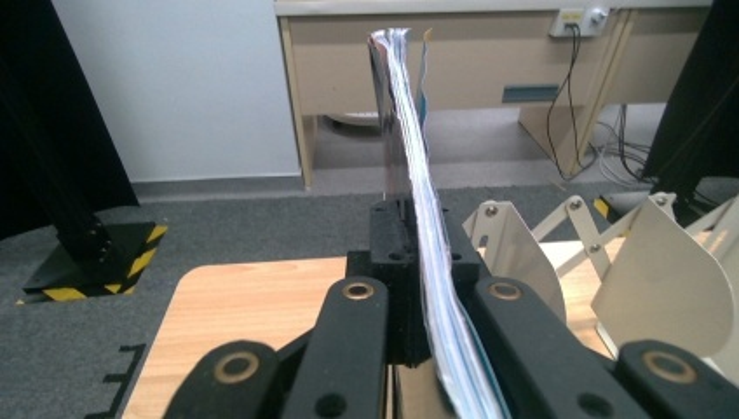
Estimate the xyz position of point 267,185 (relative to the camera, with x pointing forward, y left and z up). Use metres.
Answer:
(1.626, 0.443, 0.100)

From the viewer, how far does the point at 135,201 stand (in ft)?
4.58

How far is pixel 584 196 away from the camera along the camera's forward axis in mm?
1574

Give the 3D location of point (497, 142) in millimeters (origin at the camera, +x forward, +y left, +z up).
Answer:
(1936, -651, 343)

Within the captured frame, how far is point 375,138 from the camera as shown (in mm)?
2005

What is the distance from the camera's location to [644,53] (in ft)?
4.54

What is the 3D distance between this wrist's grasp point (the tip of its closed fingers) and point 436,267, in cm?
4.1

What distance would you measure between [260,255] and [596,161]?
1581 millimetres

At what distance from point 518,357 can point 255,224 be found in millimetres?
1503

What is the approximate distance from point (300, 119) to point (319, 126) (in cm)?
67.1

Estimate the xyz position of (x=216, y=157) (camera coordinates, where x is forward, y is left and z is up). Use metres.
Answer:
(1.542, 0.628, 0.210)

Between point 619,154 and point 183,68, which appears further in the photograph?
point 619,154

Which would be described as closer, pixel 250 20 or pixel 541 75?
pixel 250 20

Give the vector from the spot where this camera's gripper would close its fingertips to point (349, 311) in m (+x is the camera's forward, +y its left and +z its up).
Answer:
(-0.048, 0.013, -0.010)

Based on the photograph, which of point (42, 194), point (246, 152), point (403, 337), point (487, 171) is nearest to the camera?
point (403, 337)

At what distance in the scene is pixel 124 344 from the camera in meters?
1.07

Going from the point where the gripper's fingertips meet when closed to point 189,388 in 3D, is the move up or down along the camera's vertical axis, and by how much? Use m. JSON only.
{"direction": "down", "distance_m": 0.017}

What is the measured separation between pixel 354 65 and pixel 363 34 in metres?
0.11

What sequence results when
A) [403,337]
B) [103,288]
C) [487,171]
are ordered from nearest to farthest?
[403,337] < [103,288] < [487,171]

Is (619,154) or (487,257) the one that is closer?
(487,257)

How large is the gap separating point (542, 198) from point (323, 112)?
964mm

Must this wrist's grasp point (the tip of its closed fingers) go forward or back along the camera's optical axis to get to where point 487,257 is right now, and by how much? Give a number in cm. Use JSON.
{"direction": "forward", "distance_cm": 19.1}

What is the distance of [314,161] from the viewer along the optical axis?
6.005 feet

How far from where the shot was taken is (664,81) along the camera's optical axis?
1455 mm

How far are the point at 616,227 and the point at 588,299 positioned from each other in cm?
12.6

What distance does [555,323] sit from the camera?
62 mm

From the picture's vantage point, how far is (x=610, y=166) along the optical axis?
1.74 metres
